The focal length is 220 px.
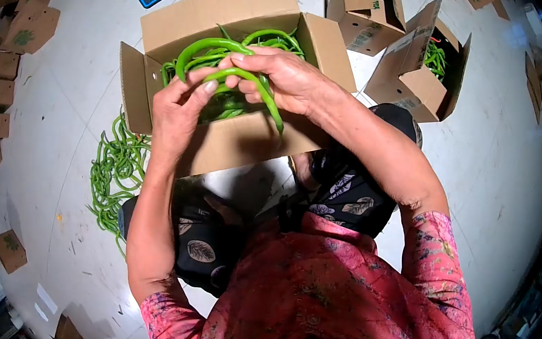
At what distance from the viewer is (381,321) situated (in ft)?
0.57

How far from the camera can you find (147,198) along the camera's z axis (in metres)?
0.26

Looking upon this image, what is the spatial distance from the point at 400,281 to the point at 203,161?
39.6cm

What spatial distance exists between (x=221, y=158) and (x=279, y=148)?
4.48 inches

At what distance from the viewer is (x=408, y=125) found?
0.29m

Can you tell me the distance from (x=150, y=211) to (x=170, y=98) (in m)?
0.15

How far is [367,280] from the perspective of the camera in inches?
10.32

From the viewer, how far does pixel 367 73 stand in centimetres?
69.6

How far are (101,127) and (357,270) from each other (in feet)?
3.15

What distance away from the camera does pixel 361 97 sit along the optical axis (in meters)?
0.71

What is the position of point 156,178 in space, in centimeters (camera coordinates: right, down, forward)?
(-14.7, 1.2, 25.3)

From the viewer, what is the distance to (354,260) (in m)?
0.31

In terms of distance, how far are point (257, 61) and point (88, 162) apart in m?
0.90

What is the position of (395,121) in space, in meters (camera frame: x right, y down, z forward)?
(0.193, -0.072, 0.293)

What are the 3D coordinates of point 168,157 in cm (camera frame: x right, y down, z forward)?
(-12.8, -1.4, 25.2)

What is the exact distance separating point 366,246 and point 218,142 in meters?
0.37

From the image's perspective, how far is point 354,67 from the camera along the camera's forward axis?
0.71m

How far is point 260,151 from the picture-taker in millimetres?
415
